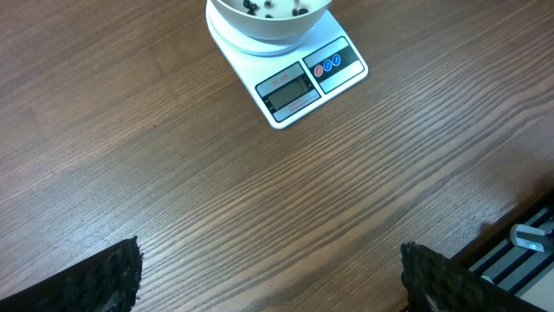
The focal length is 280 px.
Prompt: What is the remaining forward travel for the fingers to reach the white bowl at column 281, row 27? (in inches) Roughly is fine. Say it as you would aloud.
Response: ten inches

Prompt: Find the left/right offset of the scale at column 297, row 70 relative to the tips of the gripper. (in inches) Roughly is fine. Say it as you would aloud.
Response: one inch right

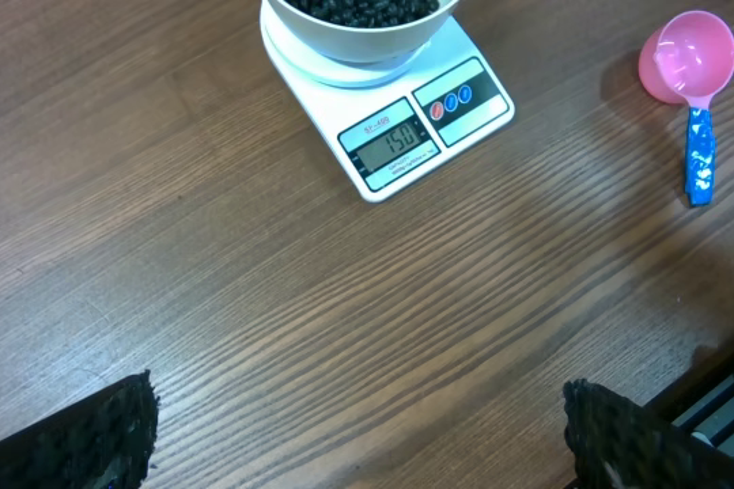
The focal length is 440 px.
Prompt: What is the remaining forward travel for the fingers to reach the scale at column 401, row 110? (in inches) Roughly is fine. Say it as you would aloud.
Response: twelve inches

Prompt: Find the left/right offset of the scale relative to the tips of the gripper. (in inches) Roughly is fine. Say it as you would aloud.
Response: one inch right

